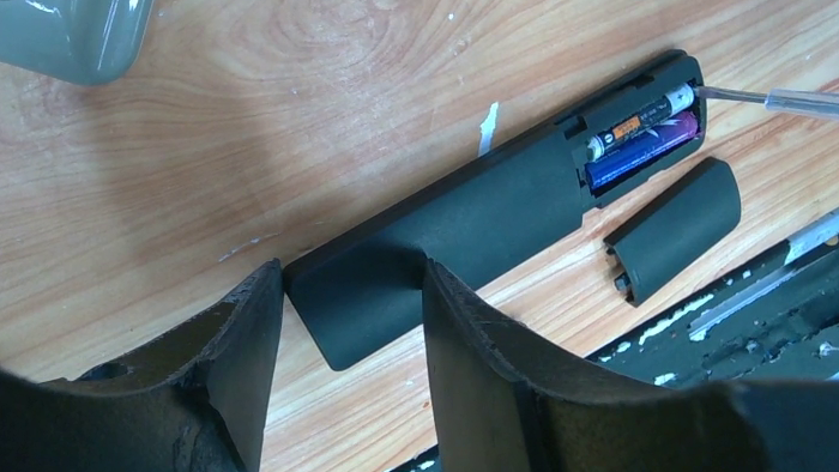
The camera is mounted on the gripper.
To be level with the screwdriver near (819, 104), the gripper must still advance 1.5 inches.
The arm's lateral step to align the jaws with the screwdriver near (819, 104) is 5.4 inches right.
